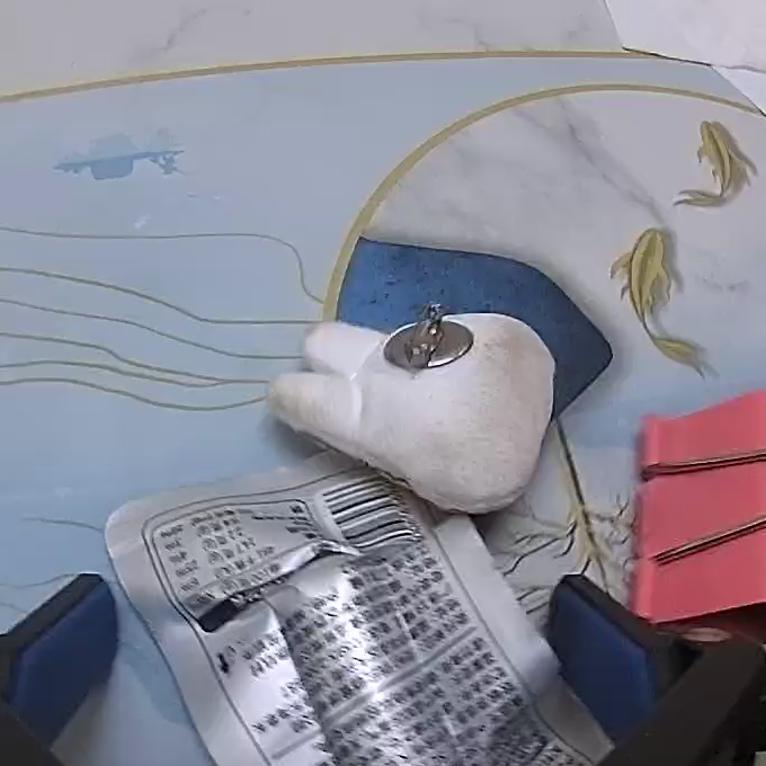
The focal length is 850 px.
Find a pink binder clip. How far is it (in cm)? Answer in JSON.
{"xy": [706, 517], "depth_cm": 15.9}
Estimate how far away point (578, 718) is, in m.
0.148
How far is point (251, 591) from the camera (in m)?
0.155
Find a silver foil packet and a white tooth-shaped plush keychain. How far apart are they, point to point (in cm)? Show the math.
Silver foil packet: pixel (341, 651), depth ~ 14.5 cm
White tooth-shaped plush keychain: pixel (433, 413), depth ~ 15.7 cm
Gap across the image ~ 4.5 cm
Depth gap = 15.7 - 14.5 = 1.2 cm
Total distance = sqrt(gap across the image**2 + depth gap**2) = sqrt(4.5**2 + 1.2**2) = 4.7 cm
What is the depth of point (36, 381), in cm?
19.2
